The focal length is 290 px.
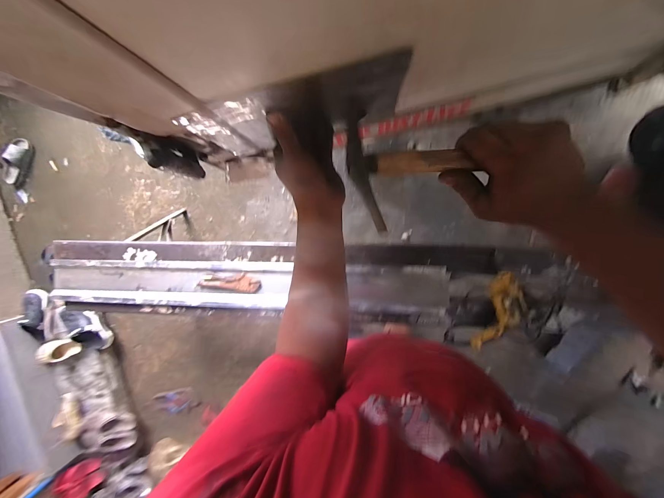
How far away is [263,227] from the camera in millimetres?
1468

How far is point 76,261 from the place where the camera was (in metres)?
1.015

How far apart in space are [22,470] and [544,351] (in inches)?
98.63

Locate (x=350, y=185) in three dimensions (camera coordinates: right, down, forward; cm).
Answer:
(8.7, -30.6, 137.9)

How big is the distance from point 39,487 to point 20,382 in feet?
1.592

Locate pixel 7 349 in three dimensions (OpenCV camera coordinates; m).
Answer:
(-1.509, 0.469, 1.331)

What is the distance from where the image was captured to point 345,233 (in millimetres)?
1394

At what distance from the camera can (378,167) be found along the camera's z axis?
27.2 centimetres

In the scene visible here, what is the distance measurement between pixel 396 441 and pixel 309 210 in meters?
0.281

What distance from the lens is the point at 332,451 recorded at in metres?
0.233

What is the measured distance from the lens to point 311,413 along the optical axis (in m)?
0.286

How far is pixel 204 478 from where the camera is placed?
0.680ft

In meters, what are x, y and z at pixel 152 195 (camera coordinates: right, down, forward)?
(-0.935, -0.281, 1.494)

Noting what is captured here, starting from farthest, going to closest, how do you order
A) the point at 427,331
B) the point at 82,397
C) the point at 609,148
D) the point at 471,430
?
the point at 82,397, the point at 609,148, the point at 427,331, the point at 471,430

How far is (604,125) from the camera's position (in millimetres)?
1252

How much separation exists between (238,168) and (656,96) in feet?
5.647

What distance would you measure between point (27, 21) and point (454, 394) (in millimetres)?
476

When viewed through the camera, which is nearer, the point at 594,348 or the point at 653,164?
the point at 653,164

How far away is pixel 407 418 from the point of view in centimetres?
28.6

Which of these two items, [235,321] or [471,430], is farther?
[235,321]

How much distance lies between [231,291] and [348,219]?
0.659 meters

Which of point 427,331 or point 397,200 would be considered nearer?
point 427,331

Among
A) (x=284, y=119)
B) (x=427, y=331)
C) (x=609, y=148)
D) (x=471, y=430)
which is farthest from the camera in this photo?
(x=609, y=148)
